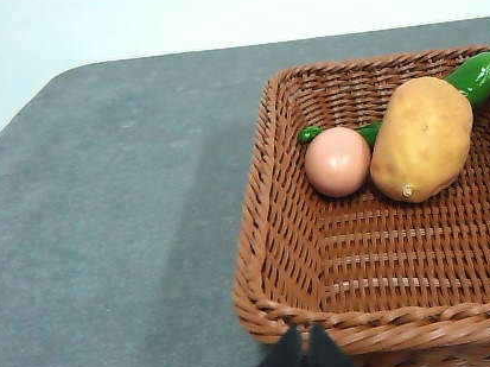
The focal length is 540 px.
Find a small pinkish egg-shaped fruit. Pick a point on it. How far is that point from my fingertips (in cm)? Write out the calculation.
Where the fingertips would meet: pixel (309, 341), depth: about 12.3 cm
Small pinkish egg-shaped fruit: pixel (338, 162), depth: about 33.6 cm
Ahead = object depth - fingertip depth = 33.6 - 12.3 = 21.3 cm
Right of the fingertips: about 2.0 cm
Down from the fingertips: about -6.1 cm
Straight-line distance = sqrt(ahead^2 + right^2 + down^2) = sqrt(21.3^2 + 2.0^2 + (-6.1)^2) = 22.2 cm
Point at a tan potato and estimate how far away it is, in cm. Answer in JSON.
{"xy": [421, 140], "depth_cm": 31.0}
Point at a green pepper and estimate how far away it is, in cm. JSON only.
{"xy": [477, 74], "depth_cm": 38.6}
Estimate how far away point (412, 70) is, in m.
0.424
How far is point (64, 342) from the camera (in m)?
0.290
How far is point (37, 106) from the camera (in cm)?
60.2
